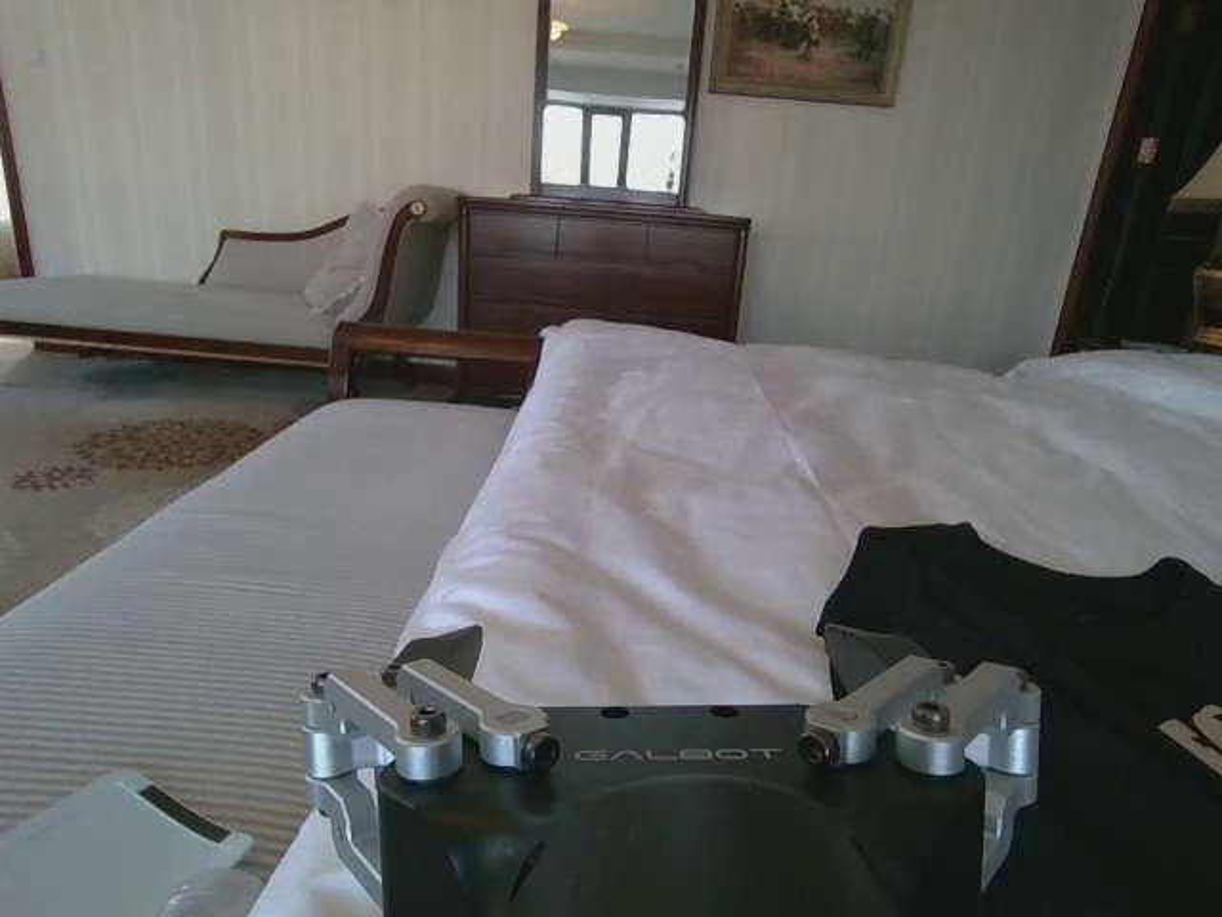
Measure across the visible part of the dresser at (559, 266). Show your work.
Actual size: about 109.8 cm
Edges: (461, 264), (741, 271)
Apparent size = sqrt((741 - 461)^2 + (271 - 264)^2) = 280 px
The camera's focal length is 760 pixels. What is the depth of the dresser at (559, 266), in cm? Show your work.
Distance from the camera = focal length * actual size / apparent size = 760 * 109.8 / 280 = 298.0 cm
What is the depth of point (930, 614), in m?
0.441
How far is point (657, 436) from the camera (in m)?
0.864
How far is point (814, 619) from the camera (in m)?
0.479
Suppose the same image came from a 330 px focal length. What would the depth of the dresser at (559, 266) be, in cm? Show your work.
Distance from the camera = focal length * actual size / apparent size = 330 * 109.8 / 280 = 129.4 cm
